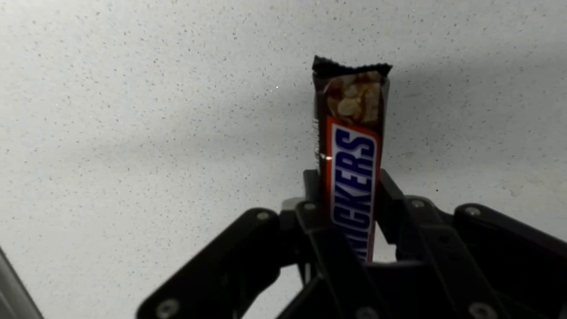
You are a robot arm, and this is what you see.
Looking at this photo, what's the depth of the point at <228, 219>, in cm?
Its depth is about 41.6 centimeters.
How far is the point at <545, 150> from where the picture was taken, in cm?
The depth is 38.4 centimeters.
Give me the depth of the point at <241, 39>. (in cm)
32.6 centimeters from the camera.
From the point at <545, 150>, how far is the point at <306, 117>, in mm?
About 289 millimeters.
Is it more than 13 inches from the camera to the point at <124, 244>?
yes
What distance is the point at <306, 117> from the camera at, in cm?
The camera is 36.2 centimeters from the point at <306, 117>.
